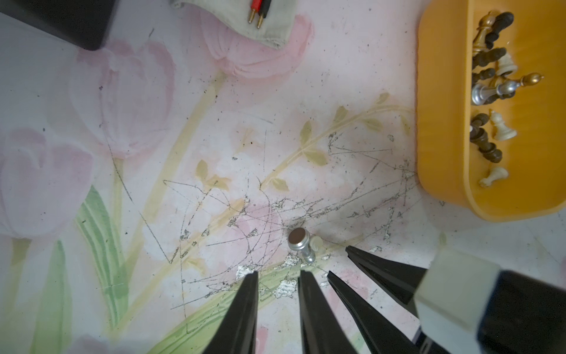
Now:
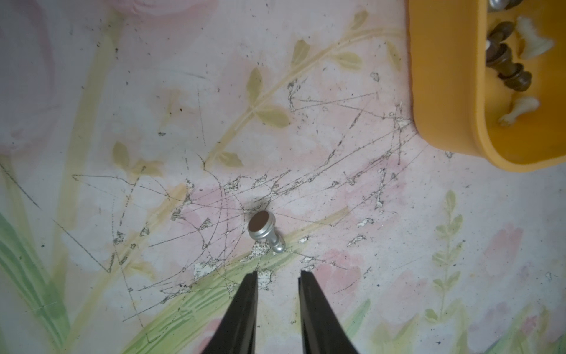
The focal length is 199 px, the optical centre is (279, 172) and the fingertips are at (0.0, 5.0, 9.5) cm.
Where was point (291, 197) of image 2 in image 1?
[320, 220]
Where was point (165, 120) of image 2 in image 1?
[238, 149]
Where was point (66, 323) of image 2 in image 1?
[125, 304]
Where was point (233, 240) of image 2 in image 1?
[271, 250]
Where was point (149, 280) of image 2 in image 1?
[199, 275]
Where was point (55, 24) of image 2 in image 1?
[180, 75]
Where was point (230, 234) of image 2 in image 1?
[270, 244]
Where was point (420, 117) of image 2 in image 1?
[421, 171]
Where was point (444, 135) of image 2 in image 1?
[438, 186]
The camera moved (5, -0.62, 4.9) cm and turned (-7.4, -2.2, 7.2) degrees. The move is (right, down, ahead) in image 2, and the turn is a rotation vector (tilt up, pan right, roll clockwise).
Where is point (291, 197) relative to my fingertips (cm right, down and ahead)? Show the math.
Same point in image 1: (320, 220)
Lens distortion: small
Without the rotation = (320, 220) rotated by (7.4, 2.2, -7.2) degrees = (331, 188)
Shift in x = 331 - 291 = 40 px
Pixels from centre = 331 - 279 = 52 px
Depth = (focal length * move right - pixels from centre * move ahead) / shift = (199 * 5 - 52 * 4.9) / 40 = (995 - 254.8) / 40 = 740.2 / 40 = 18.5 cm
Right of the camera = (x - centre x) * depth / focal length = (291 - 279) * 18.5 / 199 = 1.1 cm
Down from the camera = (y - centre y) * depth / focal length = (197 - 172) * 18.5 / 199 = 2.3 cm
Offset = (right, down, depth) - fingertips = (1.1, 2.3, 18.5) - (0.0, 5.0, 9.5) = (1.1, -2.7, 9.0) cm
Between the fingers? no
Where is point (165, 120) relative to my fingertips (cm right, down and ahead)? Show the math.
Same point in image 1: (238, 149)
Lens distortion: small
Without the rotation = (238, 149) rotated by (7.4, 2.2, -7.2) degrees = (241, 128)
Shift in x = 241 - 165 = 76 px
Pixels from centre = 241 - 279 = -38 px
Depth = (focal length * move right - pixels from centre * move ahead) / shift = (199 * 5 - (-38) * 4.9) / 76 = (995 - (-186.2)) / 76 = 1181.2 / 76 = 15.5 cm
Right of the camera ≈ -8.9 cm
Down from the camera ≈ -3.8 cm
Offset = (right, down, depth) - fingertips = (-8.9, -3.8, 15.5) - (0.0, 5.0, 9.5) = (-8.9, -8.8, 6.0) cm
Between the fingers? no
